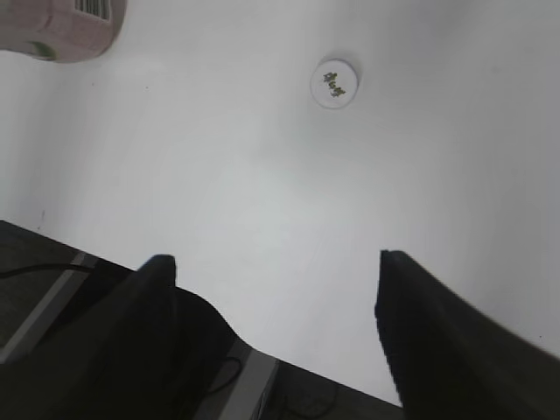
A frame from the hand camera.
[request] how far till the fingertips are even with the bottle at (61, 31)
[1] 344mm
[2] 160mm
[reply] 2
[request] Give the horizontal offset in the image from the fingertips to the bottle at (61, 31).
[1] right by 117mm
[2] left by 117mm
[reply] 2
[request] by how far is the bottle at (61, 31) above or below the gripper axis in the wrist cam image
[1] down by 56mm
[2] up by 56mm
[reply] 2
